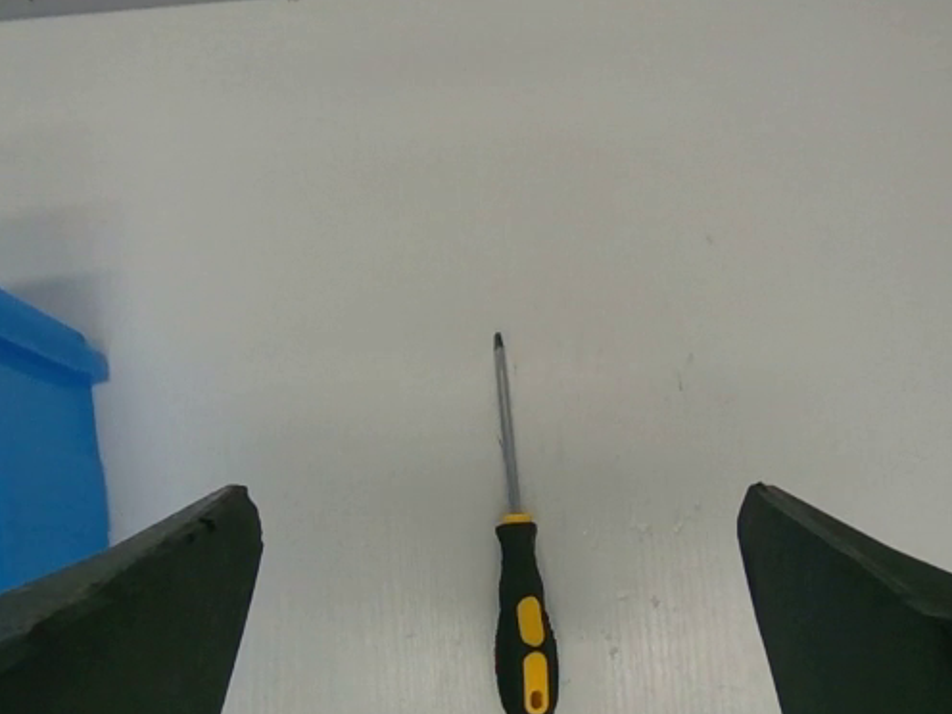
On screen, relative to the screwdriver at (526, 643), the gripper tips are higher.
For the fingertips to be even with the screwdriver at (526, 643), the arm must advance 0.081 m.
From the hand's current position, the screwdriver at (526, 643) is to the right.
